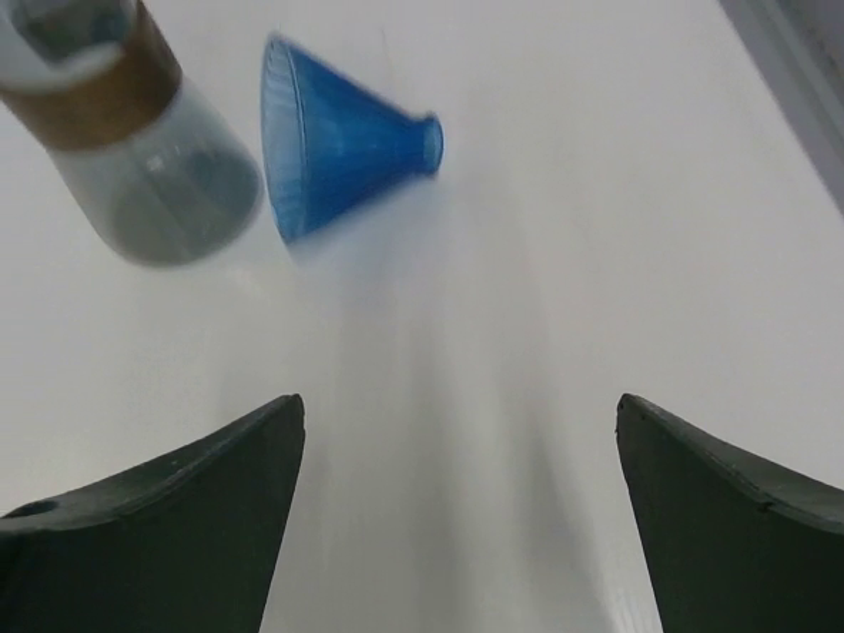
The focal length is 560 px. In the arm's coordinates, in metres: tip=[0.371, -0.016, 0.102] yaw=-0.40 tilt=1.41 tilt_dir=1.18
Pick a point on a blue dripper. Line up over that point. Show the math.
Blue dripper: pixel (340, 146)
Spot straight below the gripper: (477, 495)
Offset right in the picture ~ -0.056 m
Offset up in the picture ~ 0.146 m
Picture right, in the arm's axes = (cos(yaw), sin(yaw)) = (cos(-0.40), sin(-0.40)) = (0.921, -0.389)
Picture up, in the arm's axes = (-sin(yaw), cos(yaw)) = (0.389, 0.921)
Move = offset right * picture right + offset up * picture up = -0.056 * (0.921, -0.389) + 0.146 * (0.389, 0.921) = (0.005, 0.156) m
Target = tip + move = (0.371, -0.016) + (0.005, 0.156) = (0.376, 0.140) m
Length of the move = sqrt(0.005**2 + 0.156**2) = 0.156 m
Lined up before moving (within 0.02 m)? 0.156 >= 0.02, so no
